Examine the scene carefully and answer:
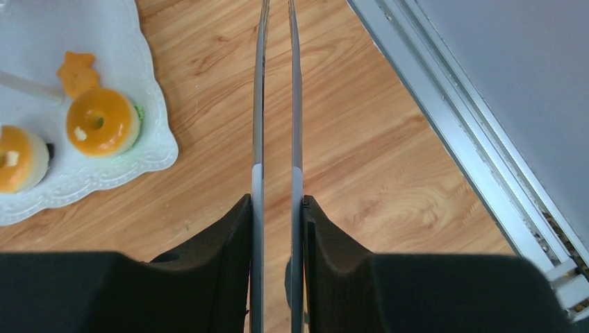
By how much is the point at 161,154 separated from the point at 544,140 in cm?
38.1

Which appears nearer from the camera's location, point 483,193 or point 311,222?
point 311,222

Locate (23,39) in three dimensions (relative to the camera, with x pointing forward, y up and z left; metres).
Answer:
(0.330, 0.140, 0.299)

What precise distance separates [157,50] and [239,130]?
13.0cm

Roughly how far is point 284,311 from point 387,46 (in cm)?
30.1

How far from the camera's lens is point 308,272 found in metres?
0.11

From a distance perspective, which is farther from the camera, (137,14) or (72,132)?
(137,14)

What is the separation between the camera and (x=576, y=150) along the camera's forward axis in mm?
272

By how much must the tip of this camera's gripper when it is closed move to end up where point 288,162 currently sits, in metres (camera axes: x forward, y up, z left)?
(0.159, 0.022, -0.003)

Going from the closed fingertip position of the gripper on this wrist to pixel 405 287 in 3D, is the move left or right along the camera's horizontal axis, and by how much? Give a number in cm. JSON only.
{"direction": "right", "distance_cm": 1.8}

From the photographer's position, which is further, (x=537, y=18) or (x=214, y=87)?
(x=214, y=87)

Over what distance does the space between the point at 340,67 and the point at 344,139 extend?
3.05 inches

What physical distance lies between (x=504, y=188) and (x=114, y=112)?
1.306 ft

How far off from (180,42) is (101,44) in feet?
0.28

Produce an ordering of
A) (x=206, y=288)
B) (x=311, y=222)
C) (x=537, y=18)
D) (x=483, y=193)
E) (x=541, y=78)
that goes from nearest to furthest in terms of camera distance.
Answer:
(x=206, y=288) → (x=311, y=222) → (x=537, y=18) → (x=541, y=78) → (x=483, y=193)

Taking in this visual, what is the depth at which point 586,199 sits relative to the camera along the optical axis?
11.29 inches

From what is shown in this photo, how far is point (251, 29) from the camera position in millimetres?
324

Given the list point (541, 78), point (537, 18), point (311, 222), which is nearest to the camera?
point (311, 222)

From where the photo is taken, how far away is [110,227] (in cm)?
31.1

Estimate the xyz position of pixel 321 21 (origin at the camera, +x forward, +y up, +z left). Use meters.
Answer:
(0.321, 0.155, -0.032)

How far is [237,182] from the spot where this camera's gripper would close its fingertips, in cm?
16.8

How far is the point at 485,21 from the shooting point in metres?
0.28

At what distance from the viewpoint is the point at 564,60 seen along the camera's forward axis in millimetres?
241

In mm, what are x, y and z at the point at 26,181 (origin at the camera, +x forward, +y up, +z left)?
(290, -16, 260)

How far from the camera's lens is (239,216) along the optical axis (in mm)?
113

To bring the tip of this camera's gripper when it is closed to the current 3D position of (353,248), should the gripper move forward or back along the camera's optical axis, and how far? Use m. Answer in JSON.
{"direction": "back", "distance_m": 0.065}

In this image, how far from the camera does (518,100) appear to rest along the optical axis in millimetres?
296
